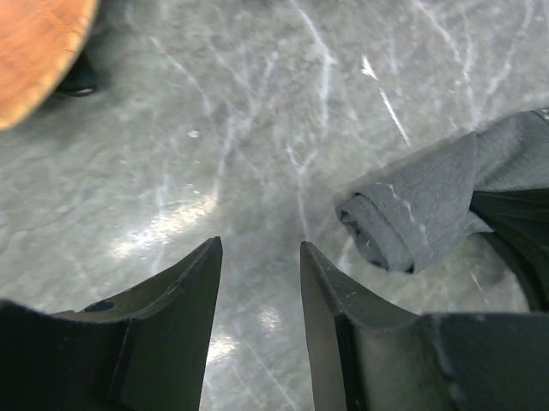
How much distance separates the camera from the spot at pixel (119, 58) (mm)?
290 mm.

Looking at this photo, what's the depth of the spot at pixel (191, 53) (mm)?
299 mm.

Estimate how far from the lens the spot at pixel (283, 151) is. [mm]
308 mm.

depth of the spot at pixel (173, 274)
[mm]
100 mm.

Checking: how far is the spot at pixel (316, 163) from my camera right now (mm)?
311 mm.

Estimate the camera's range to the spot at pixel (365, 208). [mm]
275 mm.

How far does the spot at pixel (119, 58) sit from the spot at pixel (316, 163) (mm)?
197 mm.

Give me the range from the camera to the spot at pixel (218, 53). [mm]
302 mm.

